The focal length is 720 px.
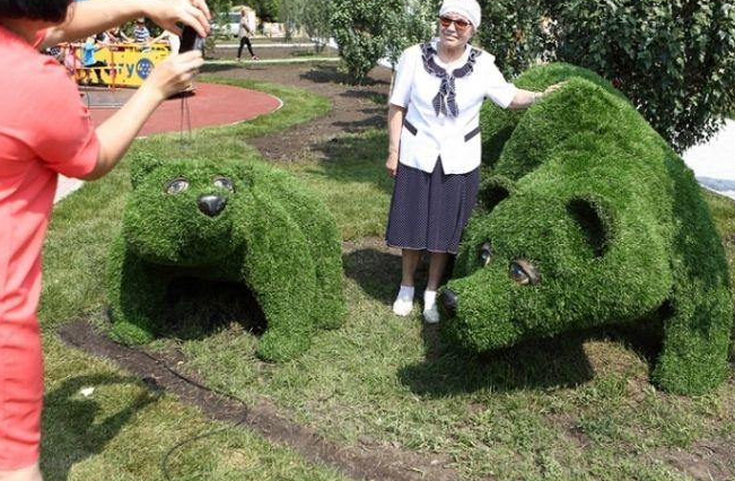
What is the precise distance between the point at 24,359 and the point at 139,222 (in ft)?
5.73

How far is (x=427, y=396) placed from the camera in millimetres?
3992

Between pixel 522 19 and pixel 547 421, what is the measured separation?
18.4 ft

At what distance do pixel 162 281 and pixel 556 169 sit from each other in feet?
8.01

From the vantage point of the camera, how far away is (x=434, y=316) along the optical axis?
4.82 metres

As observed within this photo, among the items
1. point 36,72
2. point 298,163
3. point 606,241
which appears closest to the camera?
point 36,72

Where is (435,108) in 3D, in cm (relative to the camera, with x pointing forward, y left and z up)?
(439, -42, 81)

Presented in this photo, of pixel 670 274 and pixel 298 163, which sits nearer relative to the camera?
pixel 670 274

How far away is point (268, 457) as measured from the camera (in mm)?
3470

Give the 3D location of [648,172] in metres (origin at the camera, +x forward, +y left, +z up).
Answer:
(3.94, -1.55, 0.38)

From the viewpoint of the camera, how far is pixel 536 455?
3520 millimetres

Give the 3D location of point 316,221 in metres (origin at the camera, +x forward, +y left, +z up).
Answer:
(4.70, 0.33, 0.12)

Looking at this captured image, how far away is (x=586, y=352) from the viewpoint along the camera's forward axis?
438 cm

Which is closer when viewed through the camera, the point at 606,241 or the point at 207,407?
the point at 606,241

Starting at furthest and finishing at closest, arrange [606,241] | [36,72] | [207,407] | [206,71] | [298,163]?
[206,71] → [298,163] → [207,407] → [606,241] → [36,72]

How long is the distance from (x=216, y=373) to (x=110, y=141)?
96.7 inches

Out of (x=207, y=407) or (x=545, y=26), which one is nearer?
(x=207, y=407)

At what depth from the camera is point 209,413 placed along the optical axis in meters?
3.84

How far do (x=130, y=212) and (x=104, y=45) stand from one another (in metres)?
13.7

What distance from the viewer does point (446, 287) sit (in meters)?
3.41

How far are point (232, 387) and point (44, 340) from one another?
1384 mm

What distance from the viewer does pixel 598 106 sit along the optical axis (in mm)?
4222

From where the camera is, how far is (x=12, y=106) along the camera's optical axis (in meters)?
1.74
